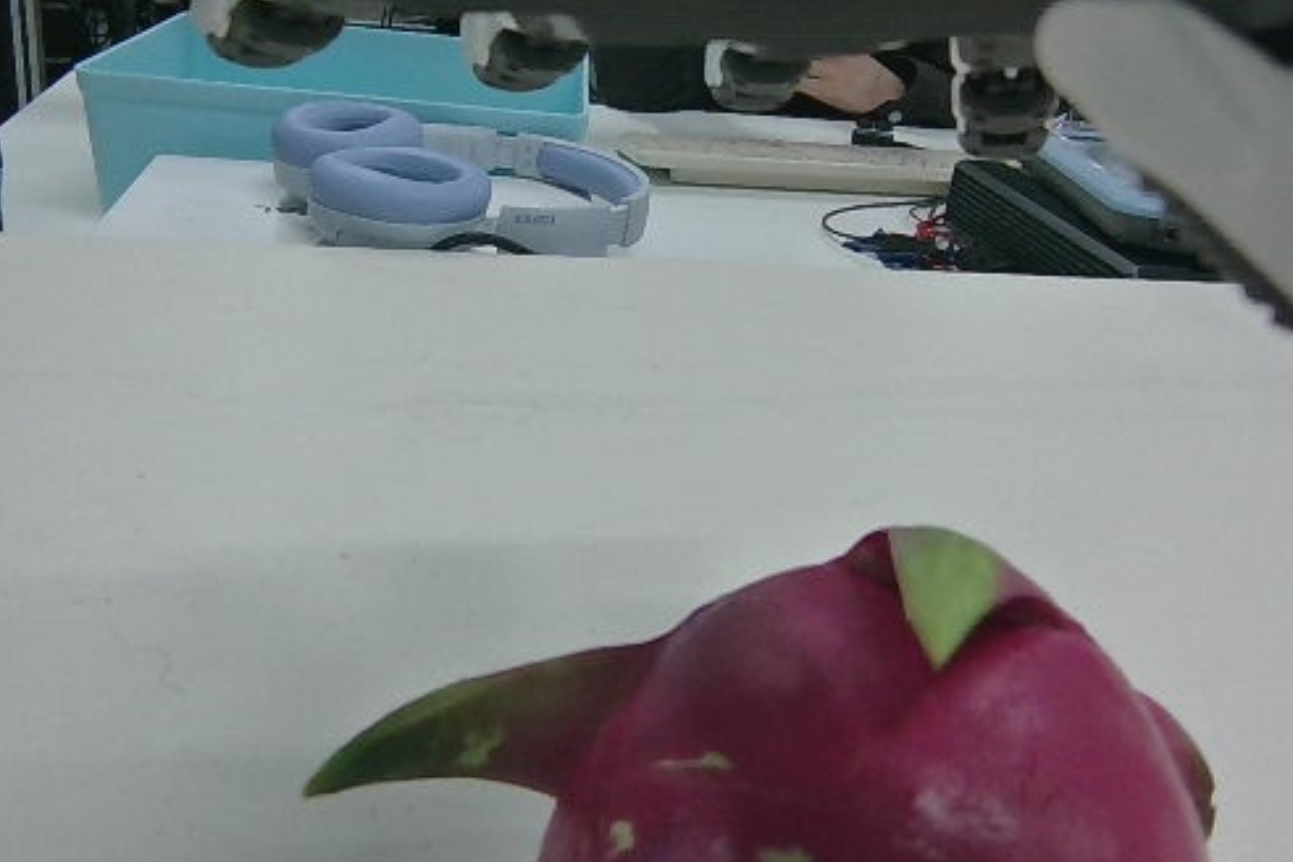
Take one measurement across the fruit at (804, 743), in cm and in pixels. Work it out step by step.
True size ~ 13.8 cm
Opposite edges: (348, 743), (1194, 743)
Size in the image = 1194 - 348 = 846 px
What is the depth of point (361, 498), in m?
0.38
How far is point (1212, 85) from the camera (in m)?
0.08
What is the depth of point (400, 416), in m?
0.43
